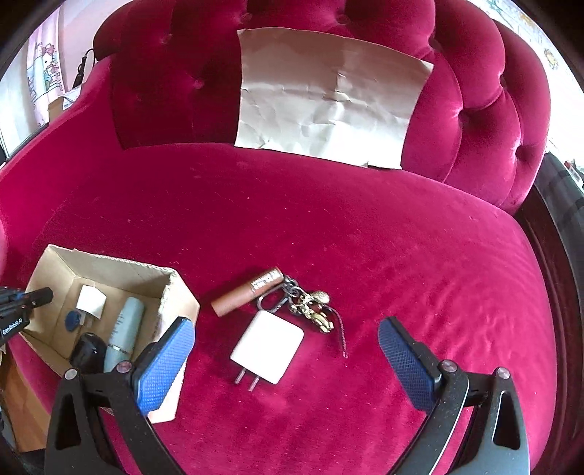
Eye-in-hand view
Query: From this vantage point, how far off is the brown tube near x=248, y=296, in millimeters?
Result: 203 millimeters.
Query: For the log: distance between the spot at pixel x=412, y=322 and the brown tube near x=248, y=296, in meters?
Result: 0.168 meters.
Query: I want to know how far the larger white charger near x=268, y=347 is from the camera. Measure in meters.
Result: 0.166 meters.
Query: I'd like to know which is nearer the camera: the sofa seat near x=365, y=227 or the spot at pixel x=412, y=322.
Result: The spot at pixel x=412, y=322.
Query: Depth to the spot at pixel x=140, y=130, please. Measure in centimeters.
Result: 41.5 centimeters.
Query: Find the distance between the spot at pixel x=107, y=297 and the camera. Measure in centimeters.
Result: 19.4 centimeters.
